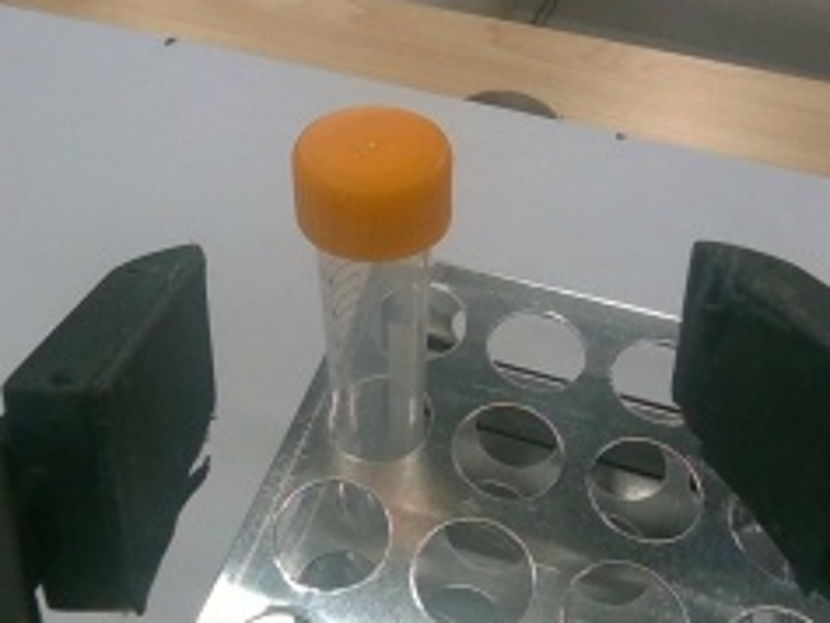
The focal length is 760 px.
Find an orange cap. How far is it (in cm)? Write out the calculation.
Position in the image: (372, 155)
Edge pixels: (295, 183), (450, 183)
Apparent span = 450 - 295 = 155 px
Real span ≈ 1.9 cm
Depth = focal length × real span / apparent span = 760 × 1.9 / 155 = 9.3 cm
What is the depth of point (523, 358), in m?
0.149
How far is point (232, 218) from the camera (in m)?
0.270
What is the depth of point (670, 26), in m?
1.610
